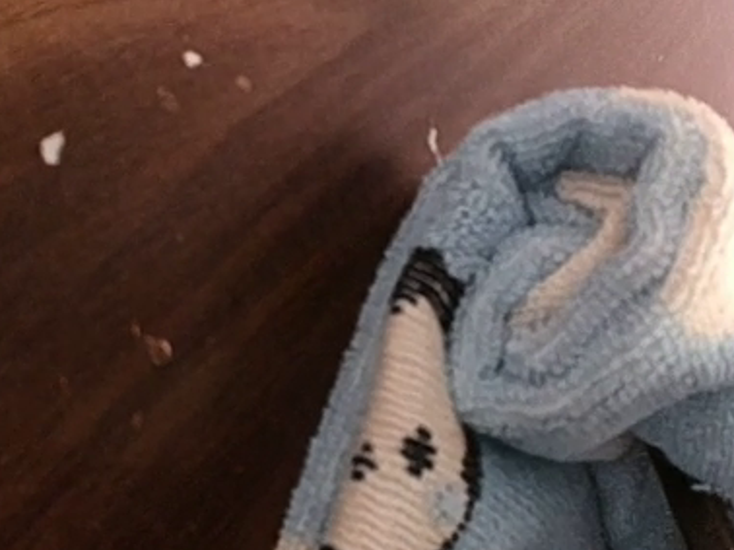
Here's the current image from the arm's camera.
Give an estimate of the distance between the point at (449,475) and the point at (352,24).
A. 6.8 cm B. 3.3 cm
A
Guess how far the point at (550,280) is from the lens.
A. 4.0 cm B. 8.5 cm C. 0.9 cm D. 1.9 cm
B
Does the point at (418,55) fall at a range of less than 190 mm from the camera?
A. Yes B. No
A
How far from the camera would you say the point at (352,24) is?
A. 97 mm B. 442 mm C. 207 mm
A
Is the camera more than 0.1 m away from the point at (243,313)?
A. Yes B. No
B
